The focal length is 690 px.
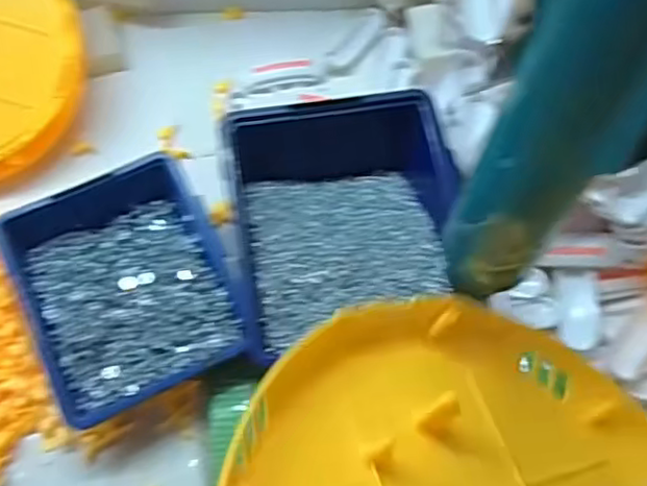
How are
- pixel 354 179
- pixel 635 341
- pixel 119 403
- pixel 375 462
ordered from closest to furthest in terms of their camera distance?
pixel 375 462, pixel 119 403, pixel 635 341, pixel 354 179

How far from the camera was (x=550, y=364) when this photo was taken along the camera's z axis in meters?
0.274

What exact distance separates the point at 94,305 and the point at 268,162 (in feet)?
0.572

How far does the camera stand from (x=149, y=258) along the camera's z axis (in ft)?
1.438

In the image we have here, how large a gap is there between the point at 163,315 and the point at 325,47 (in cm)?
27.0

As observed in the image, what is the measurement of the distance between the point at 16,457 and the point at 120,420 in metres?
0.063

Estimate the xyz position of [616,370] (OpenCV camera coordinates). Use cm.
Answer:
(18.0, 7.8, 44.2)

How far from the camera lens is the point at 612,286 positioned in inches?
18.21

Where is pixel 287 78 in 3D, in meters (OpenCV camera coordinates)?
(-0.030, -0.132, 0.548)

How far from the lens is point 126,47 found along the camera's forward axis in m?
0.544

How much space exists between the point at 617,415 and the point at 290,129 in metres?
0.325

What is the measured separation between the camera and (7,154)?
18.94 inches

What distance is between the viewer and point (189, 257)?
17.20 inches

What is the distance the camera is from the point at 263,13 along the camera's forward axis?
57.7cm

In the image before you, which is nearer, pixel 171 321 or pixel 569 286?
pixel 171 321

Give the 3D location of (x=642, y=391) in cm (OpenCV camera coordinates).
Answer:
(19.5, 9.1, 44.2)

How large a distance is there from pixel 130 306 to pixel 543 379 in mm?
251

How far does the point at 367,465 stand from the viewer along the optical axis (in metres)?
0.216

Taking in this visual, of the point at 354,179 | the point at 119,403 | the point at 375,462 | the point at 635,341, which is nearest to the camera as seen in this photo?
the point at 375,462

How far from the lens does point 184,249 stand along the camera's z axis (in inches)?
17.32

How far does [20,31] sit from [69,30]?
35 millimetres

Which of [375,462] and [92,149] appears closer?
[375,462]

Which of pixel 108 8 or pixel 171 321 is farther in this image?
pixel 108 8
